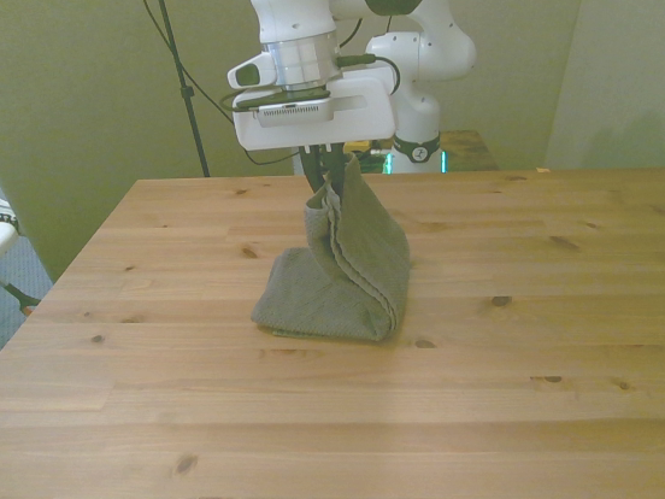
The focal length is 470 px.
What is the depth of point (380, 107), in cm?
53.8
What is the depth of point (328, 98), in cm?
54.9
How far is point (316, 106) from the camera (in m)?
0.557
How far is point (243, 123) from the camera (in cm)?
58.5
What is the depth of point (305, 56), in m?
0.508
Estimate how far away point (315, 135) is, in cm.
57.1
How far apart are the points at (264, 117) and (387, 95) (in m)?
0.151
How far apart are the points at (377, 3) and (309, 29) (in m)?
0.089
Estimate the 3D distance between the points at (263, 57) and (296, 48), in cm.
4.3
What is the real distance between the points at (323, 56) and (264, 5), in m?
0.079
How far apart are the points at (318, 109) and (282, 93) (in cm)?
4.5
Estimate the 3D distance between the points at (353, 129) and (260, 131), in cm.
11.8
